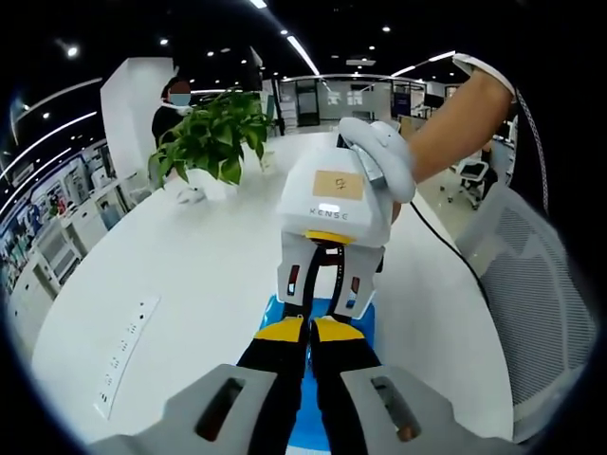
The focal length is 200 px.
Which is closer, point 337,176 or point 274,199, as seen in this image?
point 337,176

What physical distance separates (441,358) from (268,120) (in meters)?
0.679

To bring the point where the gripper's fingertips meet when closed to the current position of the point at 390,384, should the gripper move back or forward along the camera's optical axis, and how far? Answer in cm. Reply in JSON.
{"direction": "back", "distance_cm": 7.1}

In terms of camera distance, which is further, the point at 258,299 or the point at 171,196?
the point at 171,196

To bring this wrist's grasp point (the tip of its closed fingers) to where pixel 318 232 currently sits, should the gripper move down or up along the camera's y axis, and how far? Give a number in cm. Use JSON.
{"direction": "up", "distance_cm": 5.6}

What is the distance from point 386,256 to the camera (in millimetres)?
335

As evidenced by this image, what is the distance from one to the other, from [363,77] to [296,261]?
21.510ft

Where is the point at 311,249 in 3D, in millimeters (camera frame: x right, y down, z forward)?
(3, 17, 164)

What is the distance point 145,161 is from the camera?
167.0 cm

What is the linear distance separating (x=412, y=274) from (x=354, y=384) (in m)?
0.294

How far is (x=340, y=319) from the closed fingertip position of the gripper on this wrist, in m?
0.047

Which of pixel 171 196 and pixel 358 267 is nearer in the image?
pixel 358 267

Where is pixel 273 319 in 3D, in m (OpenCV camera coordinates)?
(-0.037, 0.101, 0.205)

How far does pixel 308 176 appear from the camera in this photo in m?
0.106

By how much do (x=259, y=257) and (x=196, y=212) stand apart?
0.330 meters

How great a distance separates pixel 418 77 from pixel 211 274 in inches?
266.00

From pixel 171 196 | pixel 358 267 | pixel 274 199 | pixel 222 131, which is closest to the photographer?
pixel 358 267

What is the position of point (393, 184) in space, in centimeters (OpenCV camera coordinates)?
(4.7, -2.5, 10.2)

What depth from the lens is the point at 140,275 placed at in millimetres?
334

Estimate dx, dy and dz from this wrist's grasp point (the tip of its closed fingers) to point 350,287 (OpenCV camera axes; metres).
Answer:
(0.031, -0.011, 0.038)

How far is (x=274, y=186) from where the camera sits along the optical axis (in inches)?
25.36

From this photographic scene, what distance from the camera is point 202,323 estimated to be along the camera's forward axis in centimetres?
24.9

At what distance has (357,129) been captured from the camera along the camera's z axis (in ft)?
0.341

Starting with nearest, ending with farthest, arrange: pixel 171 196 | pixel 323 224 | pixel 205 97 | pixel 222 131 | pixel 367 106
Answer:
1. pixel 323 224
2. pixel 222 131
3. pixel 171 196
4. pixel 205 97
5. pixel 367 106

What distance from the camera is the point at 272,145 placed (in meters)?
1.256

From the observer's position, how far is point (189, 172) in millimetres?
513

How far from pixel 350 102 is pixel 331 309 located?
254.05 inches
